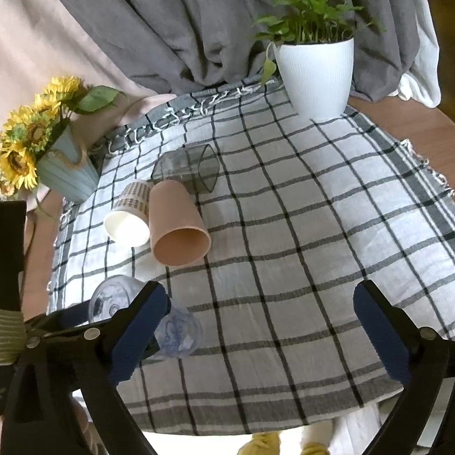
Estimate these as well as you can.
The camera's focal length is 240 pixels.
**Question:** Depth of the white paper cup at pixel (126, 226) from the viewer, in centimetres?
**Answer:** Depth: 31cm.

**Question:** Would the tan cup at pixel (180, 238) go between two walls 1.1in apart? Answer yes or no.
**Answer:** no

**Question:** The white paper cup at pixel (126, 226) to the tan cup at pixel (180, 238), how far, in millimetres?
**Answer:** Roughly 89mm.

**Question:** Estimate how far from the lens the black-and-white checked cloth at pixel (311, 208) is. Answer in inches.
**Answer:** About 12in from the camera.

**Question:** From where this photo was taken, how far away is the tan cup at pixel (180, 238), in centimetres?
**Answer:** That's 31cm.

